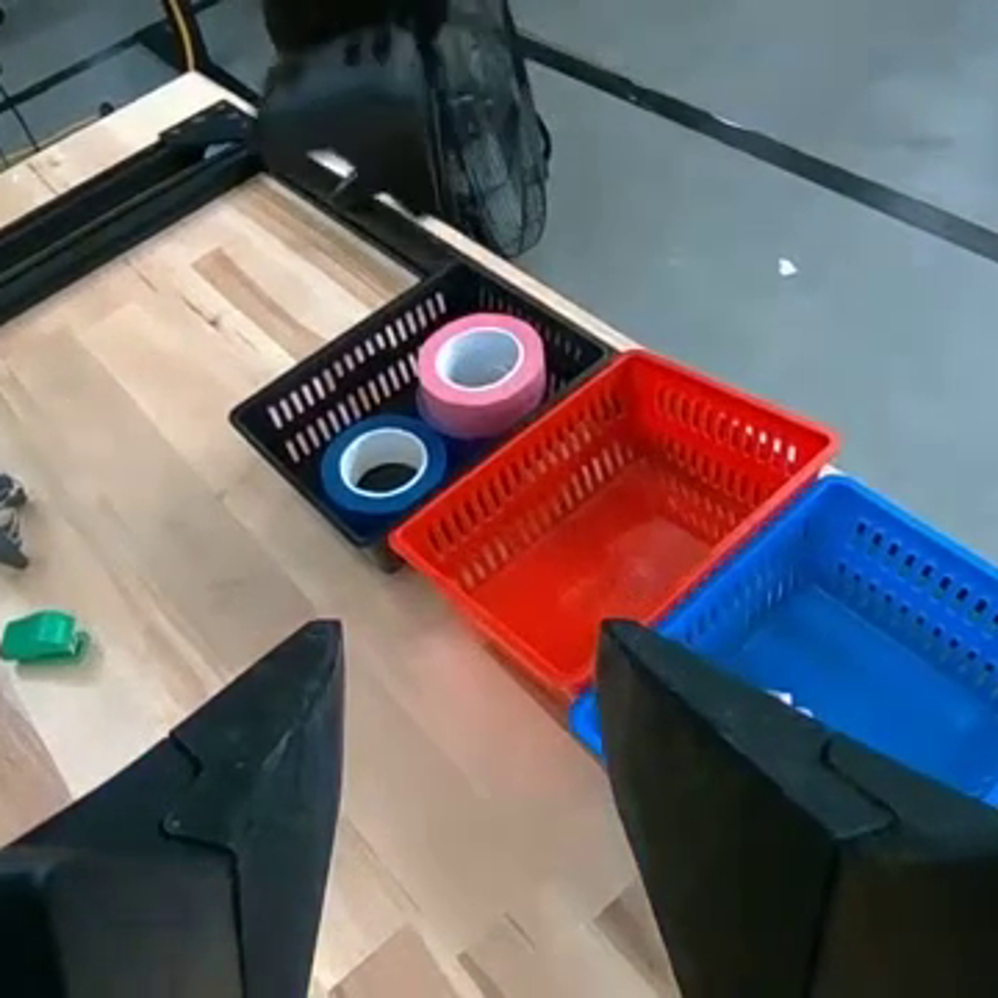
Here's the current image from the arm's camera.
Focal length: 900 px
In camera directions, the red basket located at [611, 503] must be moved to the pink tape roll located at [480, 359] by 61 millimetres left, 72 millimetres up and 18 millimetres forward.
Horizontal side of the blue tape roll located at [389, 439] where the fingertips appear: right
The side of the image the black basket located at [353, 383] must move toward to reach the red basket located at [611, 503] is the right.
